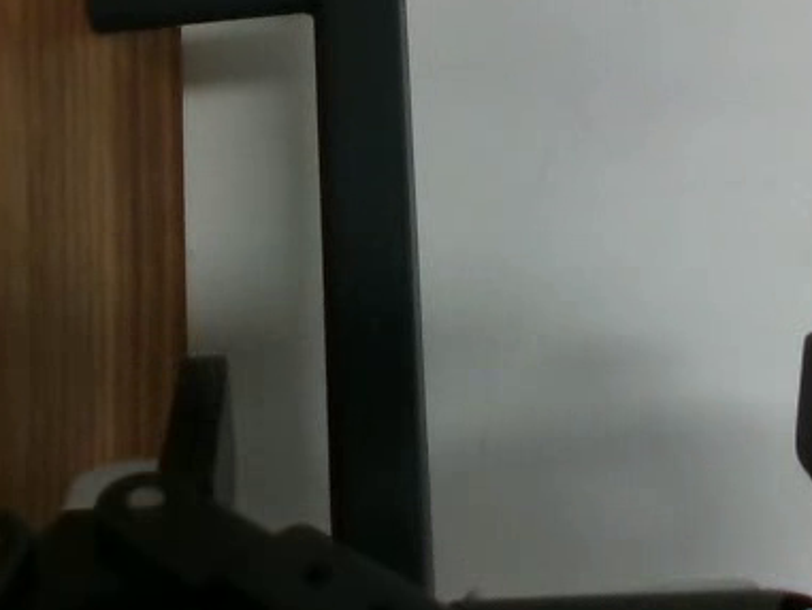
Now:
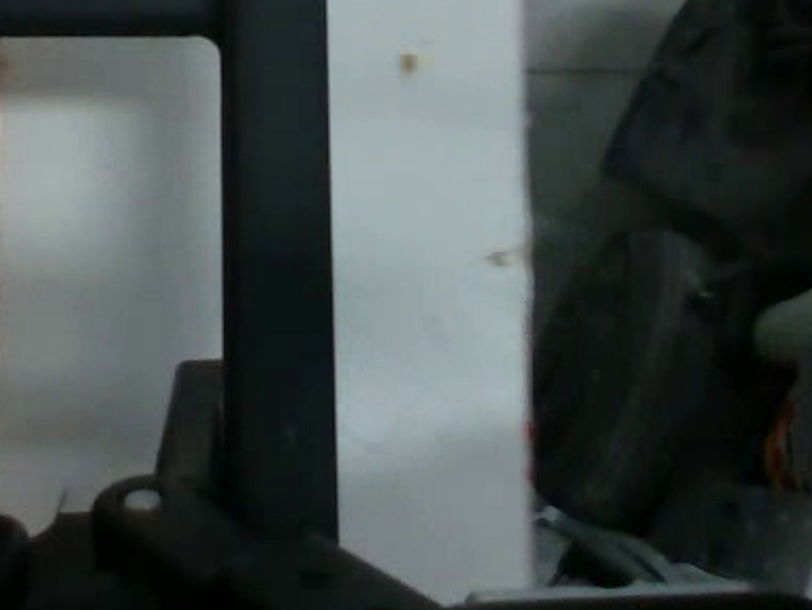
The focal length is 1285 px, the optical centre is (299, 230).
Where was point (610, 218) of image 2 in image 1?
out of view
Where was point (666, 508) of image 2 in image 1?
out of view
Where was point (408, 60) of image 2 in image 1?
out of view
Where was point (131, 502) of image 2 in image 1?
on the gripper
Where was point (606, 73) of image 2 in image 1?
out of view
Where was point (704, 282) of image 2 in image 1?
out of view
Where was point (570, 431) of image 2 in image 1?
out of view
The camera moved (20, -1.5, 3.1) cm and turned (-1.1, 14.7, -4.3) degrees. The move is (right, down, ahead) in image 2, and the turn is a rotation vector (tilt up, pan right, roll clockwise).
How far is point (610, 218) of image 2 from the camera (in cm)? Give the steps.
Match in image 1: out of view, so can't triangulate
Estimated depth ≈ 75.1 cm
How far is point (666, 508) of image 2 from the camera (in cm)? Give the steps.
Match in image 1: out of view, so can't triangulate
Estimated depth ≈ 62.6 cm
